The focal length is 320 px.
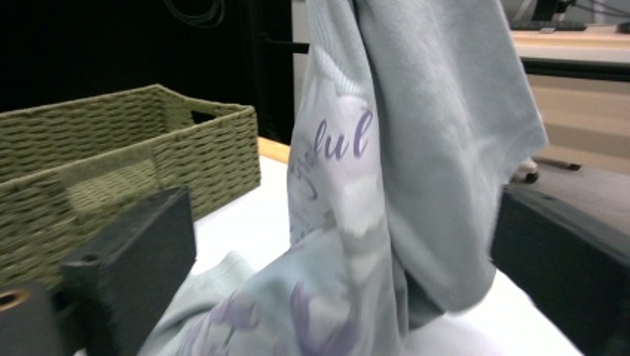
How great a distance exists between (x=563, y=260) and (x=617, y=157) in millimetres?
1367

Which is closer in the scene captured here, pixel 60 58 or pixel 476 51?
pixel 476 51

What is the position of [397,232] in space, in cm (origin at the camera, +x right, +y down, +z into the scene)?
(4.2, 2.8, 16.3)

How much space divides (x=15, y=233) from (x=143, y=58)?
1.239 meters

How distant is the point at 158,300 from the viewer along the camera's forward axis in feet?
0.242

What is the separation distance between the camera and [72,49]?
110.3 cm

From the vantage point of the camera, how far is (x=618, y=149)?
3.433 feet

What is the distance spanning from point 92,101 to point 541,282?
0.599m

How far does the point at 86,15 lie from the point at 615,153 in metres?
1.848

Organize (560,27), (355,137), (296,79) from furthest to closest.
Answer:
(296,79), (560,27), (355,137)

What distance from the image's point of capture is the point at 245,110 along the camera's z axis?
42.5 cm

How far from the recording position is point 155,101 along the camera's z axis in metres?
0.574

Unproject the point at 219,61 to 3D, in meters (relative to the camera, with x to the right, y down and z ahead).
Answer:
(-0.459, -0.560, 1.550)

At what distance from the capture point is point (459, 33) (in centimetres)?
16.0

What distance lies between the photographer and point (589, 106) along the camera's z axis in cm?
104.9

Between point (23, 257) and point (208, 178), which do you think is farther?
point (208, 178)

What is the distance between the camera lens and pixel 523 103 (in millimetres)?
166
